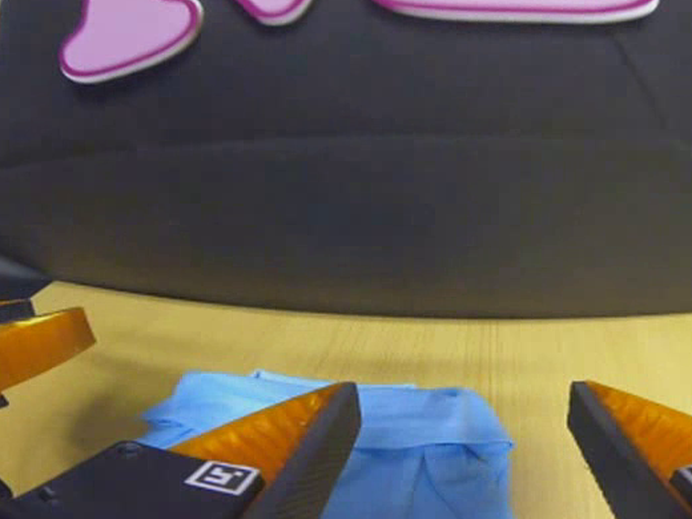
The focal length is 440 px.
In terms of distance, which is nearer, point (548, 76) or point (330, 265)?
point (548, 76)

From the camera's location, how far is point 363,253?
358mm

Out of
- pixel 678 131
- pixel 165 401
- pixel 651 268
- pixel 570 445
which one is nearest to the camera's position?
pixel 678 131

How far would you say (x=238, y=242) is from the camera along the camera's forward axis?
0.386 meters

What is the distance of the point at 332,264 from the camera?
37.7cm

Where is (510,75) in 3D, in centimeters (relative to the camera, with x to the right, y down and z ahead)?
(9.3, -12.5, 21.6)

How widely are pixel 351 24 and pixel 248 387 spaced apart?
0.327 meters

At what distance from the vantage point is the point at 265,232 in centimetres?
36.5

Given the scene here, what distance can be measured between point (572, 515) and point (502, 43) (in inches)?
13.32

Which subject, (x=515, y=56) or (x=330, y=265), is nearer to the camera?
(x=515, y=56)

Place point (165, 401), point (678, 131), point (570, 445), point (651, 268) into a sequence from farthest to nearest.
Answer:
point (165, 401) > point (651, 268) > point (570, 445) > point (678, 131)

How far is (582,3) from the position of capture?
0.168 m

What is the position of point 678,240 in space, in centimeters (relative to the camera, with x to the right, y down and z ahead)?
(26.7, -1.3, 26.8)

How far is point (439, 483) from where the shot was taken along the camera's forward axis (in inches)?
9.75

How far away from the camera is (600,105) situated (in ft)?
0.697

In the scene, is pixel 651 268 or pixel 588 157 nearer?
pixel 588 157

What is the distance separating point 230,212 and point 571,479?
1.156 ft

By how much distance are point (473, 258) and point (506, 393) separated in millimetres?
131

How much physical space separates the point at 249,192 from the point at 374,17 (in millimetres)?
181

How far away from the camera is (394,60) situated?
22.8 centimetres

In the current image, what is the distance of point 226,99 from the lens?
27.5 cm

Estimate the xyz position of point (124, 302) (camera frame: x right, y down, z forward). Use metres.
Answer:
(-0.323, 0.074, 0.550)
